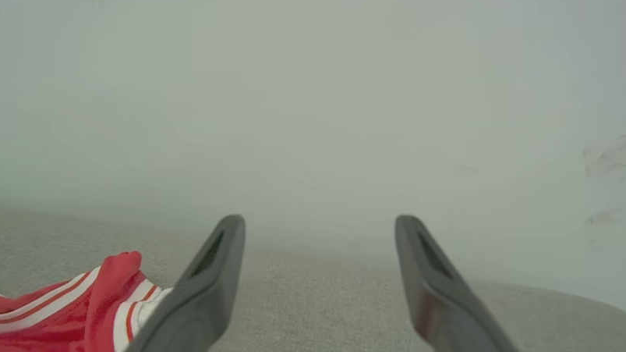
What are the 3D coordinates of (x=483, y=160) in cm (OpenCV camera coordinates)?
(23.7, -2.2, 52.7)

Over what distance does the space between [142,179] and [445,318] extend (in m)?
0.643

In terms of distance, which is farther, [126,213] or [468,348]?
[126,213]

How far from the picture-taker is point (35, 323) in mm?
264

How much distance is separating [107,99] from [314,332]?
1.631 feet

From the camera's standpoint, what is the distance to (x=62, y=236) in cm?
42.0

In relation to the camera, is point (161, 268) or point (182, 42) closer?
point (161, 268)

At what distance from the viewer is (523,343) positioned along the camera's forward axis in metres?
0.319

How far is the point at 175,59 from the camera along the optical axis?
0.555 meters

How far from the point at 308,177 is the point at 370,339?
314 millimetres

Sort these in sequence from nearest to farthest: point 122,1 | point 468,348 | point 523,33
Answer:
1. point 468,348
2. point 523,33
3. point 122,1

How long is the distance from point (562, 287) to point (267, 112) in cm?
52.6

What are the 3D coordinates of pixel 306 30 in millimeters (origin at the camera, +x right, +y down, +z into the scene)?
(-8, -190, 510)

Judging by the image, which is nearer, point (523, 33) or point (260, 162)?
point (523, 33)

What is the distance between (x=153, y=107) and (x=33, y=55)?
20.9 cm

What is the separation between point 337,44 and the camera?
50.9 cm

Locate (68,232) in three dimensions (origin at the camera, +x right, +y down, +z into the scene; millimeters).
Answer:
(-283, 65, 434)

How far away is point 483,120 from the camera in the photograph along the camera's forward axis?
51.0 cm

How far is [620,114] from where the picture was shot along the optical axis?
0.476m

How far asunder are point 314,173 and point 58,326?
0.382 meters

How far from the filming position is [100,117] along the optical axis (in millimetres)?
608

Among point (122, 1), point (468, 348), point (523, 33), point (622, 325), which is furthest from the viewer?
point (122, 1)

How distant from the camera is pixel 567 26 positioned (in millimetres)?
456
